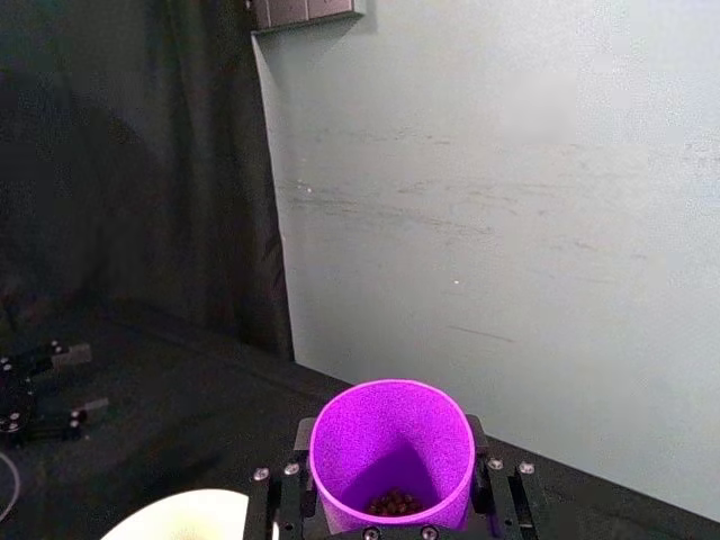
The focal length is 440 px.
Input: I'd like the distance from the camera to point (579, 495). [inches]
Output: 15.7
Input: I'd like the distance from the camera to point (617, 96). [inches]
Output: 22.0
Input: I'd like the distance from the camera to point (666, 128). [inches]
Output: 21.3
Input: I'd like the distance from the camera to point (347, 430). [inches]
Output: 6.3
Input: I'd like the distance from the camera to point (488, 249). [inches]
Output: 28.5
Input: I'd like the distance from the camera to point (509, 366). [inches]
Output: 30.3
